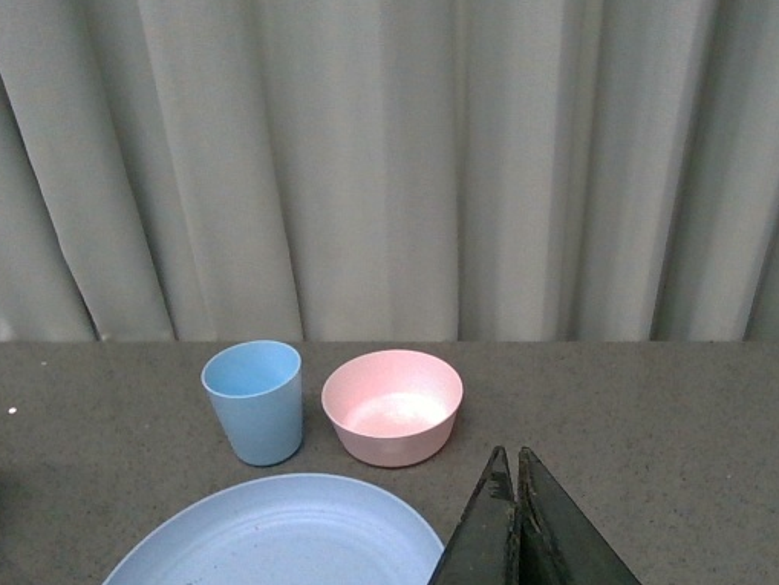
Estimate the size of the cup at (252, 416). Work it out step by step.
True size ≈ 10.4 cm
Edge pixels: (250, 342), (254, 464)
Apparent size = √((254 - 250)² + (464 - 342)²) = 122 px
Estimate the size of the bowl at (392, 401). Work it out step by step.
True size ≈ 11.6 cm
Edge pixels: (323, 408), (456, 408)
Apparent size = 456 - 323 = 133 px
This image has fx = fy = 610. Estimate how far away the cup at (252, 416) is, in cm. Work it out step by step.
Distance from the camera = focal length × true size / apparent size = 610 × 10.4 / 122 = 52.0 cm
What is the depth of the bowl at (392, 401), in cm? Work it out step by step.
Distance from the camera = focal length × true size / apparent size = 610 × 11.6 / 133 = 53.2 cm
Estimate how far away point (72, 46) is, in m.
0.51
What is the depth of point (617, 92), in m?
0.57
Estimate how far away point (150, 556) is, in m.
0.40
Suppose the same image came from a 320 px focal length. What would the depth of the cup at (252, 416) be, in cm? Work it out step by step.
Distance from the camera = focal length × true size / apparent size = 320 × 10.4 / 122 = 27.3 cm
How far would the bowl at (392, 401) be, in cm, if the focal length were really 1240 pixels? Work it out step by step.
Distance from the camera = focal length × true size / apparent size = 1240 × 11.6 / 133 = 108.2 cm
